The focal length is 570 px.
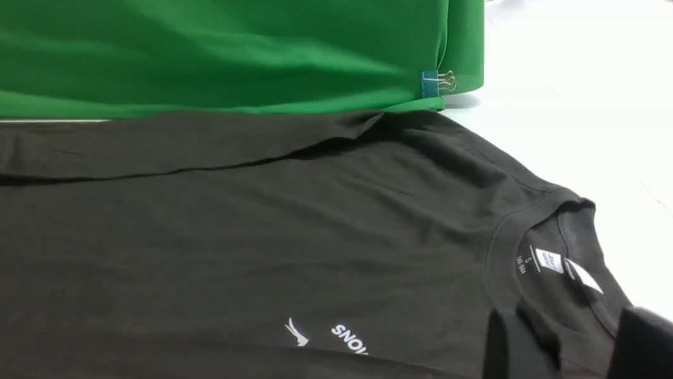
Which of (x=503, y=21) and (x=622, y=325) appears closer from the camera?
(x=622, y=325)

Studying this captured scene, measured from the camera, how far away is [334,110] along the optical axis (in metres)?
0.655

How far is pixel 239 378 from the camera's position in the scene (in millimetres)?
313

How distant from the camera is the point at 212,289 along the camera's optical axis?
382 millimetres

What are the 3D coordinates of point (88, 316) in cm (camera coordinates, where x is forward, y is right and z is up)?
(35.9, -15.4, -7.9)

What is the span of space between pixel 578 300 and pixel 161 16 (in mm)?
482

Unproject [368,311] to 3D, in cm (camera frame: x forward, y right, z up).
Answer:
(35.9, 2.0, -7.7)

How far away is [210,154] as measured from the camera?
0.555 meters

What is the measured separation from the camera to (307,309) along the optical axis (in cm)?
36.2

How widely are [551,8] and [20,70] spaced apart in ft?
2.870

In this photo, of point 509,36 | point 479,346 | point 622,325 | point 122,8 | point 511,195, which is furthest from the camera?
point 509,36

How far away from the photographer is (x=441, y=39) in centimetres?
62.7

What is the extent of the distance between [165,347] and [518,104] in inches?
19.20

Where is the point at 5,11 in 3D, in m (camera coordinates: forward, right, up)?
(0.589, -0.335, 0.180)

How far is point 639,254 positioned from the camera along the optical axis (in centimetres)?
41.4

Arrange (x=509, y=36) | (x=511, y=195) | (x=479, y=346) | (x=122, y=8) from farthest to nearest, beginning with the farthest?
(x=509, y=36), (x=122, y=8), (x=511, y=195), (x=479, y=346)

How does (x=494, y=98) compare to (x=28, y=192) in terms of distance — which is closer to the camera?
(x=28, y=192)

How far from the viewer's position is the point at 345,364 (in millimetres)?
318

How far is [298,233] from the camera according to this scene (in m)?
0.439

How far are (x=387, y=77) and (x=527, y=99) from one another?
0.557 ft

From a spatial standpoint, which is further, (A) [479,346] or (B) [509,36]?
(B) [509,36]

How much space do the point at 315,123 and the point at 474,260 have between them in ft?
0.820

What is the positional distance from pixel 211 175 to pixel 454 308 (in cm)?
26.3
